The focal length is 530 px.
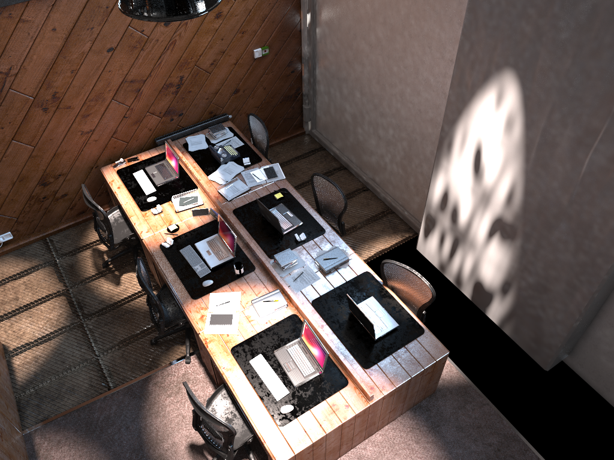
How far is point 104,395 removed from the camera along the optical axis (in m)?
5.12

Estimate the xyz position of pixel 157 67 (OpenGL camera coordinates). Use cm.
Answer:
(-171, 185, -606)

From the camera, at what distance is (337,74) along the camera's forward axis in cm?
673

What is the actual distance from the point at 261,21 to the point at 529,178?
382 cm

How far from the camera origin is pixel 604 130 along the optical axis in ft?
11.7

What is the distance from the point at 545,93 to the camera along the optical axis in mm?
3847

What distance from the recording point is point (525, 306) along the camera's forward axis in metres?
4.99

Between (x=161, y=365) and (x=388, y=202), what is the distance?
11.1ft

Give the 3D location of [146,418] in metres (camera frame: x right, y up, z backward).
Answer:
(-1.50, -1.77, -4.96)

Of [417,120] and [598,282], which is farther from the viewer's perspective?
[417,120]

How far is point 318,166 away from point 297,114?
0.88 metres

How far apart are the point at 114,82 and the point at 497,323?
4.86 m

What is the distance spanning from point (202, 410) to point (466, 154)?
123 inches

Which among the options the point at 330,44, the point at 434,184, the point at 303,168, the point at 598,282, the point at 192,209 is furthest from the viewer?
the point at 303,168

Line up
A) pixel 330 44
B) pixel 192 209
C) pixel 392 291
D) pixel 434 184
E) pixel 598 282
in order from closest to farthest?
1. pixel 598 282
2. pixel 392 291
3. pixel 434 184
4. pixel 192 209
5. pixel 330 44

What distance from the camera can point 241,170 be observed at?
246 inches

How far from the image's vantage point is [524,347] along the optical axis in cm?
525

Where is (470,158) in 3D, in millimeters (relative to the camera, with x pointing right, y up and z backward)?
(1479, 646, -4795)

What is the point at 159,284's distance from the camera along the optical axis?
19.6 feet

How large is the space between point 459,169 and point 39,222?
4923 mm

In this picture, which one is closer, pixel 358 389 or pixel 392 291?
pixel 358 389

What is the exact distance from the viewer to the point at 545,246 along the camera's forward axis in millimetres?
4459

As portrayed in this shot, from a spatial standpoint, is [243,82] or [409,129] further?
[243,82]
